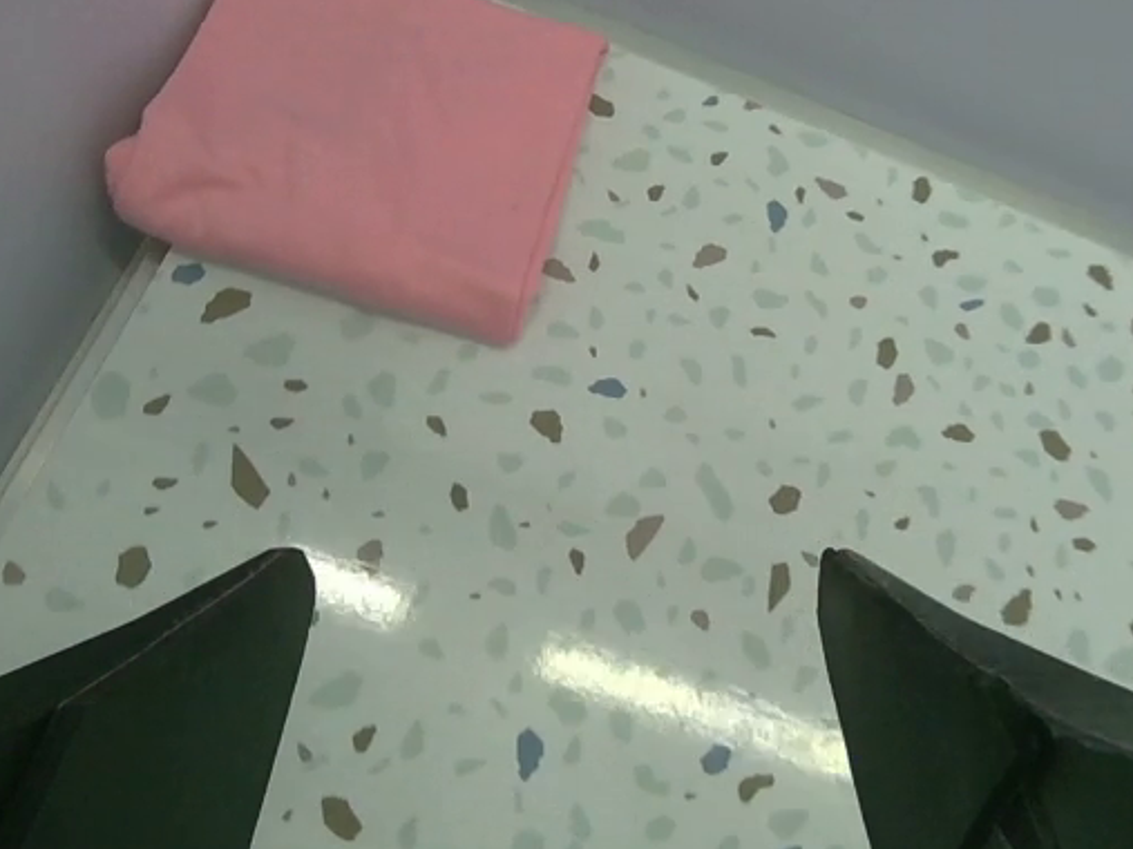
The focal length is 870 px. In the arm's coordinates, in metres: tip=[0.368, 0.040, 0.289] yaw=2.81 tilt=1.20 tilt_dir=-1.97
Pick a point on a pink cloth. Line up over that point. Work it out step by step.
Pink cloth: at (363, 126)
Where the gripper would land: (477, 679)
Offset right in the picture ≈ -0.074 m
Offset up in the picture ≈ 0.274 m
Picture right, in the arm's axes = (cos(yaw), sin(yaw)) = (cos(2.81), sin(2.81)) = (-0.946, 0.326)
Picture up, in the arm's axes = (-sin(yaw), cos(yaw)) = (-0.326, -0.946)
Move = offset right × picture right + offset up × picture up = -0.074 × (-0.946, 0.326) + 0.274 × (-0.326, -0.946) = (-0.019, -0.283) m
Goal = tip + move = (0.368, 0.040) + (-0.019, -0.283) = (0.349, -0.243) m
Length of the move = √((-0.019)² + (-0.283)²) = 0.284 m
Lined up already (within 0.02 m)? 0.284 ≥ 0.02, so no
